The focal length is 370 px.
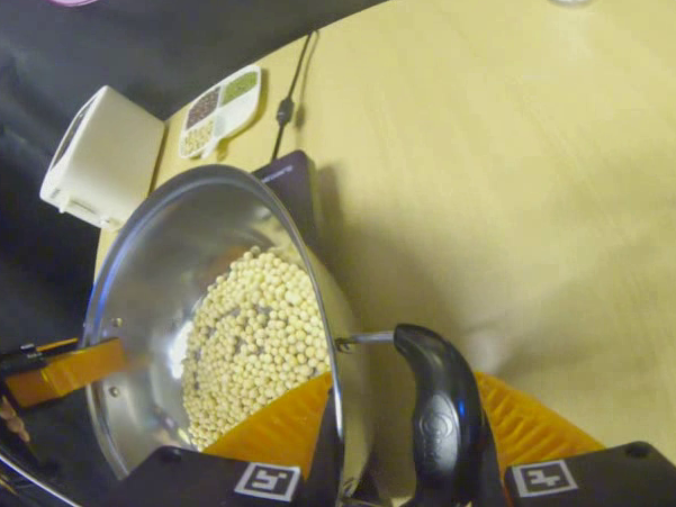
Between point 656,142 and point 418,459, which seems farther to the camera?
point 656,142

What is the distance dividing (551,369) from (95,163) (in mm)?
584

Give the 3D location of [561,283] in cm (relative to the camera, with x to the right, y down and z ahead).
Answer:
(15.0, 2.6, 21.0)

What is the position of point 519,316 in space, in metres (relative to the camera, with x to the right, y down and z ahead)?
(0.120, 0.051, 0.218)

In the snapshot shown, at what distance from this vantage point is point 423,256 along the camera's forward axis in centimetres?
27.0

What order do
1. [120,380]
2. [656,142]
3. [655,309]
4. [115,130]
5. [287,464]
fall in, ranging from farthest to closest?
[115,130]
[120,380]
[656,142]
[655,309]
[287,464]

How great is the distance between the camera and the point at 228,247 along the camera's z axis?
24.5 centimetres

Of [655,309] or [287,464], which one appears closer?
[287,464]

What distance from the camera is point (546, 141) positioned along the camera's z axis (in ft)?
0.814

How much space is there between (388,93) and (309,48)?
0.715 ft

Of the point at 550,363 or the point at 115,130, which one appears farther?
the point at 115,130

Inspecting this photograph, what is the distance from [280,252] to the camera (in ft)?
0.741

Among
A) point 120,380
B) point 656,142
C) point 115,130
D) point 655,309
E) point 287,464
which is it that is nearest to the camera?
point 287,464

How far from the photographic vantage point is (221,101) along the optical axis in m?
0.483

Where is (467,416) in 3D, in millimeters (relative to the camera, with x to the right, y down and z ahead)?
(36, 56, 92)

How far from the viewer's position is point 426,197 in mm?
287

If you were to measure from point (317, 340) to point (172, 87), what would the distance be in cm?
58.3

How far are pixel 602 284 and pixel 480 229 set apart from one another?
102 mm

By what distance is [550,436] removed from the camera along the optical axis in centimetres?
7.8

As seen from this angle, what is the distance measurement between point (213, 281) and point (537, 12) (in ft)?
1.595

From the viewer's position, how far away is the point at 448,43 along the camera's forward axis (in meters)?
0.340

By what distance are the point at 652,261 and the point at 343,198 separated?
266mm

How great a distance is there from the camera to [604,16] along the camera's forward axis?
24.8 cm
